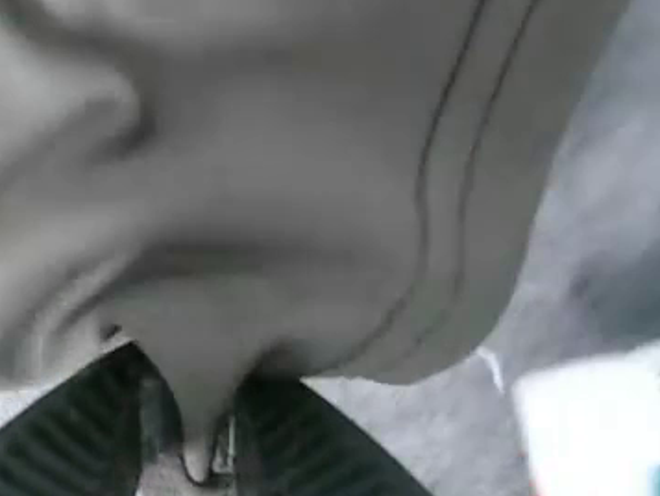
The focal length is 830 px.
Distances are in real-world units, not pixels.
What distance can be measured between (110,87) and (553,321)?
0.094 meters

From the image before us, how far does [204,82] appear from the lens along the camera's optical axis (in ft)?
0.444

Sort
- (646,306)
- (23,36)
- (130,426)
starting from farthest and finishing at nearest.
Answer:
(646,306) → (23,36) → (130,426)

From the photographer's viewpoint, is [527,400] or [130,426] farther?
[527,400]

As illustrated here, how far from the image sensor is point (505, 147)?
14.1cm

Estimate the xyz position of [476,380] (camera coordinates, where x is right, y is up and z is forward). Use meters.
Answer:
(0.029, -0.027, 0.174)

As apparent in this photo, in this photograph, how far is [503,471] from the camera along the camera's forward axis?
0.618 ft

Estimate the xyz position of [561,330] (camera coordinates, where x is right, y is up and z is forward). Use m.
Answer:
(0.044, -0.016, 0.167)

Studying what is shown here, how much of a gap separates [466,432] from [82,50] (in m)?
0.111

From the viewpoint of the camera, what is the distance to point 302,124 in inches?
5.39

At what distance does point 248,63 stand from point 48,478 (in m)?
0.071

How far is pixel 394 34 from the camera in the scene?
132 millimetres

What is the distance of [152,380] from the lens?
4.69 inches

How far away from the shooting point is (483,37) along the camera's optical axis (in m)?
0.132

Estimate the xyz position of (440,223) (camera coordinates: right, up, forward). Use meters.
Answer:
(0.019, 0.004, 0.145)

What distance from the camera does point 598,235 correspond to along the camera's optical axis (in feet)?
0.508

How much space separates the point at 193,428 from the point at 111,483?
2.3 cm

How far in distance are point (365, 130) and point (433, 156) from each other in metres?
0.012

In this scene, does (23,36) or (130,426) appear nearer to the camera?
(130,426)

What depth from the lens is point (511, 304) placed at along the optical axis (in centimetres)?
15.9

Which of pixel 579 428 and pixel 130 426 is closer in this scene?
pixel 130 426

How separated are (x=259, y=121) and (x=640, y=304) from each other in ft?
0.266

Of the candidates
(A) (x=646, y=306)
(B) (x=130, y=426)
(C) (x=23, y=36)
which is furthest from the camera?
(A) (x=646, y=306)
